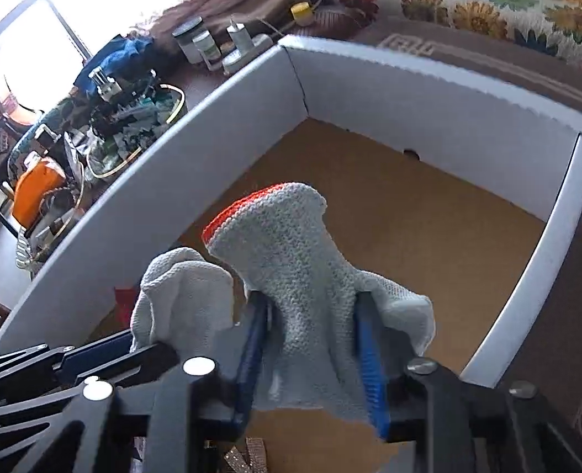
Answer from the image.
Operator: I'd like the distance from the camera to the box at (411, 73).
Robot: 8.9 in
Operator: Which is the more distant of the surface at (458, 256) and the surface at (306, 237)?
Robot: The surface at (458, 256)
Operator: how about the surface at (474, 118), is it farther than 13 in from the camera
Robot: No
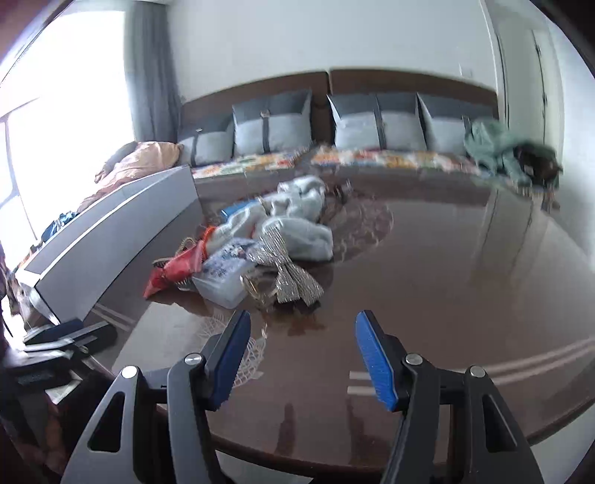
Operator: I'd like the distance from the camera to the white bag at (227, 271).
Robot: 8.6 in
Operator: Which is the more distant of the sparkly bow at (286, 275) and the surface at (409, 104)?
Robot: The surface at (409, 104)
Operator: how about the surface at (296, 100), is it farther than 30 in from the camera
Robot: Yes
